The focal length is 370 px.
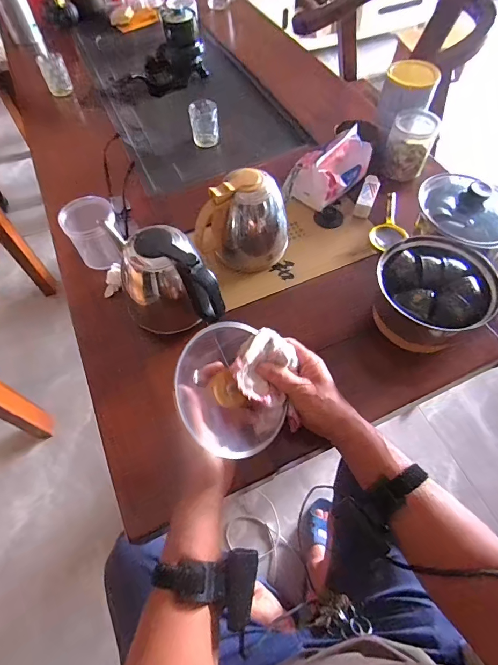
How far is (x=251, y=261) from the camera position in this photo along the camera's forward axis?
650mm

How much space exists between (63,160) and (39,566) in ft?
3.592

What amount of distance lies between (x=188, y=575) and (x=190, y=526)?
0.044 meters

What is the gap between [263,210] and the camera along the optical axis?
583 mm

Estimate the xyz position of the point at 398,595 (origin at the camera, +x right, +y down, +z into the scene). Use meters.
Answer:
(0.225, 0.396, 0.554)

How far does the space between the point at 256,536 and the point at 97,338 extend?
2.578 ft

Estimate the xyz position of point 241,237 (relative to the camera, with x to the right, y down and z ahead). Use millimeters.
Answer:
(-12, -157, 611)

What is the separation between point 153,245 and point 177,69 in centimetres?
74.9

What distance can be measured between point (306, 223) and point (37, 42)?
1.118 m

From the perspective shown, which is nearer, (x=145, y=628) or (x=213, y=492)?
(x=145, y=628)

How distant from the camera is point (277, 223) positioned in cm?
60.5

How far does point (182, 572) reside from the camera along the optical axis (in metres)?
0.375

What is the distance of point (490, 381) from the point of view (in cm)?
126.0

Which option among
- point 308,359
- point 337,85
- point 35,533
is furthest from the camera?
point 35,533

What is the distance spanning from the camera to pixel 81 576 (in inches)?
41.37

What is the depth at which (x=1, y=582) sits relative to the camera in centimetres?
104.4

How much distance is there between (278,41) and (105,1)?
60.8 centimetres

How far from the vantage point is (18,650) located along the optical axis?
38.39 inches

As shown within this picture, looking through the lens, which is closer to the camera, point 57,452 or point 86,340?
point 86,340

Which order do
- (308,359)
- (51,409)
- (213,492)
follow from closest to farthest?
1. (213,492)
2. (308,359)
3. (51,409)

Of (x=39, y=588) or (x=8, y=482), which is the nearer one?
(x=39, y=588)

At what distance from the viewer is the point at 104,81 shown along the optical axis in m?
1.010

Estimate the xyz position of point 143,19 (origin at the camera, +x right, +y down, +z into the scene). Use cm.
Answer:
(-34.8, -103.3, 121.4)
